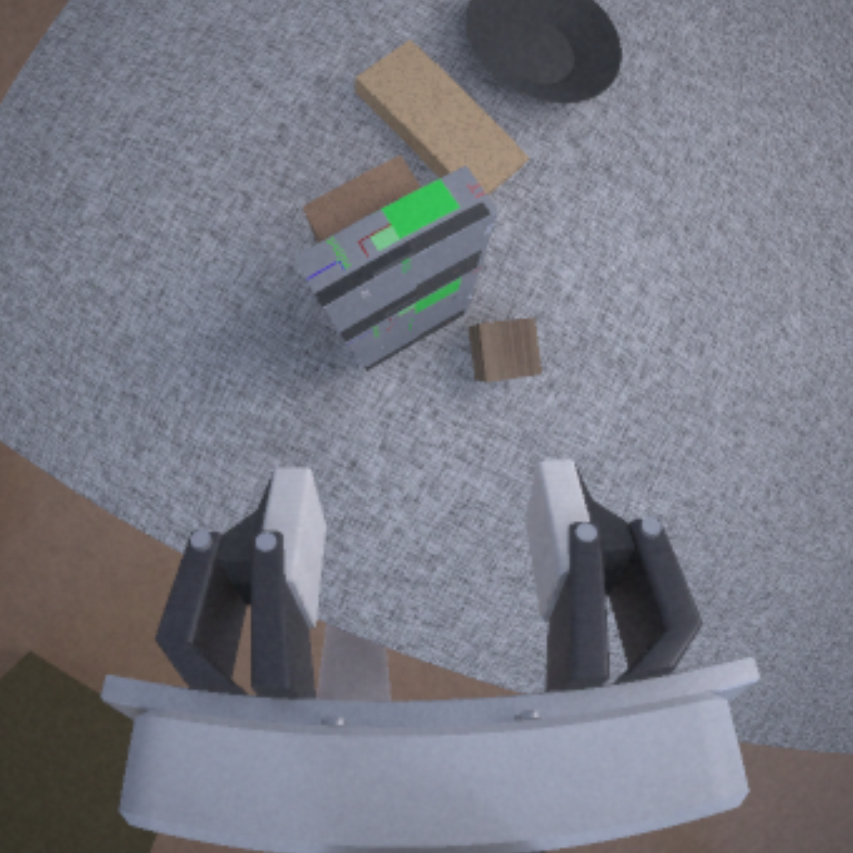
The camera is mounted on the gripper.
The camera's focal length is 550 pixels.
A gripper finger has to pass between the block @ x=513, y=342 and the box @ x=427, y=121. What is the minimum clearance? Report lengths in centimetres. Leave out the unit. 8.8
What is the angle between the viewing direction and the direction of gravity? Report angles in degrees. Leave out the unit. 10
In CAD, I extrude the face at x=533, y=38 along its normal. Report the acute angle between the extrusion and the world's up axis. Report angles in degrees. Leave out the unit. 0
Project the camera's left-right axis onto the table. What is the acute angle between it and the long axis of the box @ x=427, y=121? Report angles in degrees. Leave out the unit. 48
